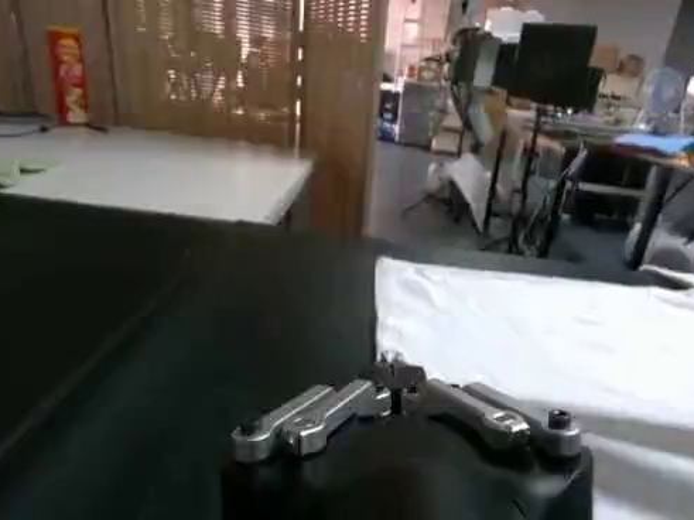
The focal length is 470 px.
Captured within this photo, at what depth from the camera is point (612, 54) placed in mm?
6551

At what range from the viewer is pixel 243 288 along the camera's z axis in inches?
17.70

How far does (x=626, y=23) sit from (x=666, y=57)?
78.2 centimetres

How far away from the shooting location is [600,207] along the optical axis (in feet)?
13.20

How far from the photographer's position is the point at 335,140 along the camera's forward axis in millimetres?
1094

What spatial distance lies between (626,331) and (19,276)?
0.57m

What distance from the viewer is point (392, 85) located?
6632 mm

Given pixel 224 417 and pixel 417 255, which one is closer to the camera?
pixel 224 417

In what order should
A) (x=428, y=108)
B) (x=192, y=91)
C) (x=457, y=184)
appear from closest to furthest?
(x=192, y=91) < (x=457, y=184) < (x=428, y=108)

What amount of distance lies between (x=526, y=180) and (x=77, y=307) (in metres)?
2.31

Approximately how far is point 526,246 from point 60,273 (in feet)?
8.63

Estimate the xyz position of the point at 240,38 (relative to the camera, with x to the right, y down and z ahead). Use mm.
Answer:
(-264, -554, 1177)

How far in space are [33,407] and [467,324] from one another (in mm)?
326

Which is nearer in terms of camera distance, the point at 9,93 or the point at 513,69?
the point at 9,93

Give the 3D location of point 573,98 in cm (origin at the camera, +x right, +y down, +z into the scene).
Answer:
(104.6, -74.7, 209.7)

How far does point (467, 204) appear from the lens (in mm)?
3723

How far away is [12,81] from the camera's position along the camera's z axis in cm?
129.9

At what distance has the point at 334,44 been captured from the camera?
1040mm

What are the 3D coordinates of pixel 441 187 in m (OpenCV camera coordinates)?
(0.819, -0.626, 3.982)

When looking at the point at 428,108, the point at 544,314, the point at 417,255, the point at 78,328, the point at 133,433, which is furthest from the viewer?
the point at 428,108

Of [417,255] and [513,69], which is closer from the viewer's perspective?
[417,255]

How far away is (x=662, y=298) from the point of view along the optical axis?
492 mm
